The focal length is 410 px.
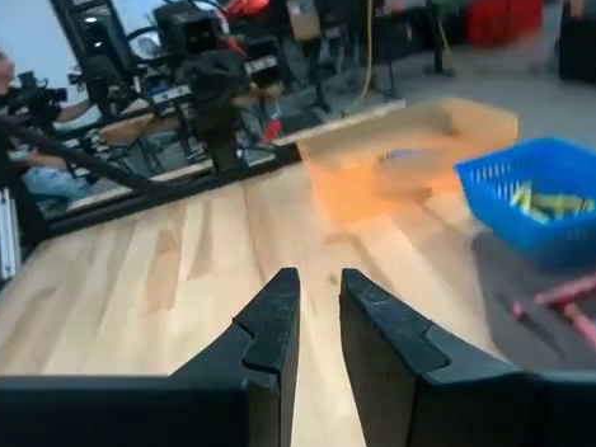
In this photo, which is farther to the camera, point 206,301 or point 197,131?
point 197,131

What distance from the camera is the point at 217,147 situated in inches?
28.11

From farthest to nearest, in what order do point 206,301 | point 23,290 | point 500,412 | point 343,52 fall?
point 343,52 > point 23,290 > point 206,301 > point 500,412

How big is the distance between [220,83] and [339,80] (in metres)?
4.037

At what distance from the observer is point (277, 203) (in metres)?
0.636

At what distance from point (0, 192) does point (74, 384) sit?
78.7cm

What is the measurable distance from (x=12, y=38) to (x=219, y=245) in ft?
12.232

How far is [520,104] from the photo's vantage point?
2.999 m

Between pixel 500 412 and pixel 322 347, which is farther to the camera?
pixel 322 347

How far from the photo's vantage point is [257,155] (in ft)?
2.557

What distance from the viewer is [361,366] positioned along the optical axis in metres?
0.087

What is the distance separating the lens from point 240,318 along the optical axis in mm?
77

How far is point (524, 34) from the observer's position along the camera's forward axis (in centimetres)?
479.1

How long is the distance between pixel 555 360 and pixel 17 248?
745mm

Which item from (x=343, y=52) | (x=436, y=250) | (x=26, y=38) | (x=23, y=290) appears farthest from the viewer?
(x=343, y=52)

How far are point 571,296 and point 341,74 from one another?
14.017ft

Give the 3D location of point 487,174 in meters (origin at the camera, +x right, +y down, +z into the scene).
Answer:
(0.205, -0.053, 0.454)

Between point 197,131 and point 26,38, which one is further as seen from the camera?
point 26,38

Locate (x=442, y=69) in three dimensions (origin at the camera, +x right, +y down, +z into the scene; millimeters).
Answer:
(1553, -1658, 4473)

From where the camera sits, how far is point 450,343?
6.9 centimetres

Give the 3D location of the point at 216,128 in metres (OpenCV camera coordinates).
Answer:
(-0.137, -0.159, 0.694)

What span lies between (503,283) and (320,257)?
189 millimetres

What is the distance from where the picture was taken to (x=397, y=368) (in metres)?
0.069
